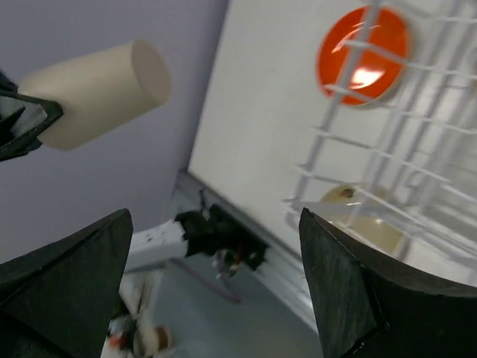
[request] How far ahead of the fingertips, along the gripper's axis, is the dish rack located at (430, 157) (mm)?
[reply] 234 millimeters
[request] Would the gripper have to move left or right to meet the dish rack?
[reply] Right
